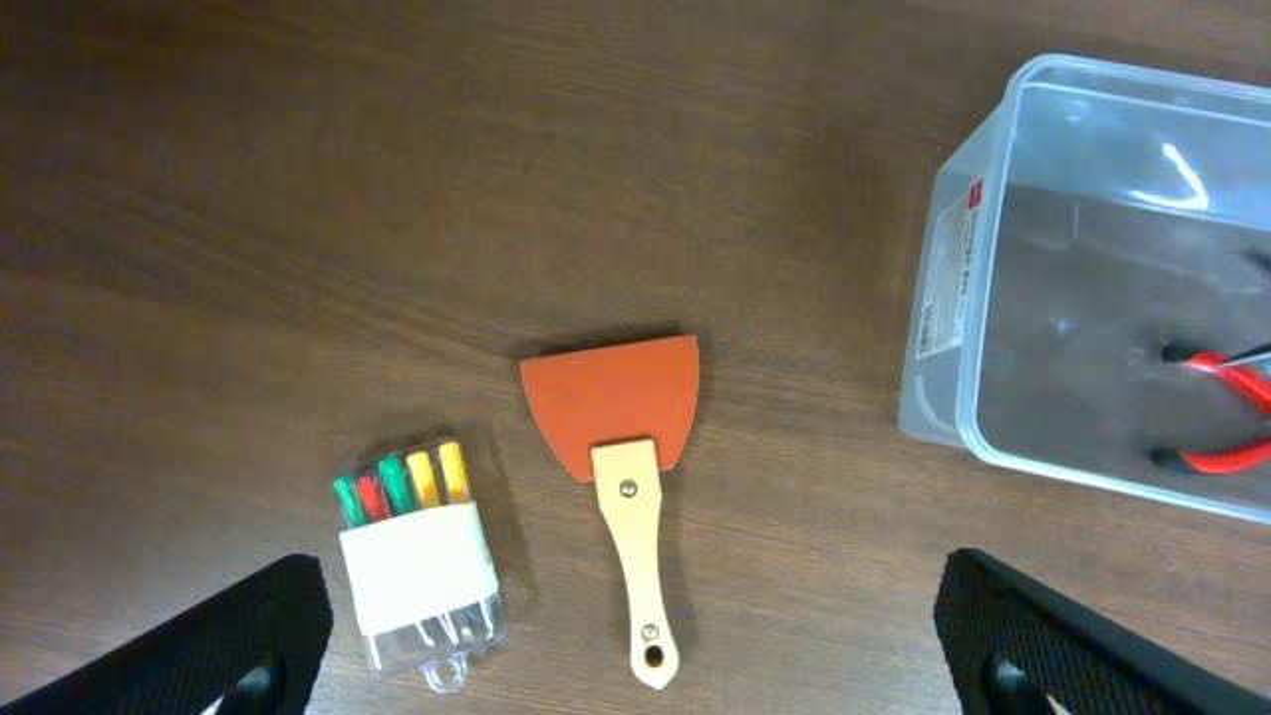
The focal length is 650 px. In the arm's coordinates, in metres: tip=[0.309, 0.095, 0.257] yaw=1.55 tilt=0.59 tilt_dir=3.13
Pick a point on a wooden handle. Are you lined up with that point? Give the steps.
Wooden handle: pixel (624, 463)
Going straight down, the gripper lands at: (639, 485)
Error right in the picture ≈ -0.008 m
Error up in the picture ≈ 0.012 m
Picture right, in the arm's axes = (cos(yaw), sin(yaw)) = (cos(1.55), sin(1.55)) = (0.021, 1.000)
Picture up, in the arm's axes = (-sin(yaw), cos(yaw)) = (-1.000, 0.021)
Move = error right × picture right + error up × picture up = -0.008 × (0.021, 1.000) + 0.012 × (-1.000, 0.021) = (-0.012, -0.008) m
New position = tip + move = (0.309, 0.095) + (-0.012, -0.008) = (0.297, 0.087) m
Length of the move = √((-0.012)² + (-0.008)²) = 0.014 m
Lined up (within 0.02 m)? 0.014 < 0.02, so yes
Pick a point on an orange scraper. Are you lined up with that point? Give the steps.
Orange scraper: pixel (610, 396)
Going straight down, the gripper lands at: (639, 485)
Error right in the picture ≈ -0.016 m
Error up in the picture ≈ 0.048 m
Picture right, in the arm's axes = (cos(yaw), sin(yaw)) = (cos(1.55), sin(1.55)) = (0.021, 1.000)
Picture up, in the arm's axes = (-sin(yaw), cos(yaw)) = (-1.000, 0.021)
Move = error right × picture right + error up × picture up = -0.016 × (0.021, 1.000) + 0.048 × (-1.000, 0.021) = (-0.048, -0.015) m
New position = tip + move = (0.309, 0.095) + (-0.048, -0.015) = (0.261, 0.080) m
Length of the move = √((-0.048)² + (-0.015)²) = 0.050 m
Lined up (within 0.02 m)? 0.050 ≥ 0.02, so no
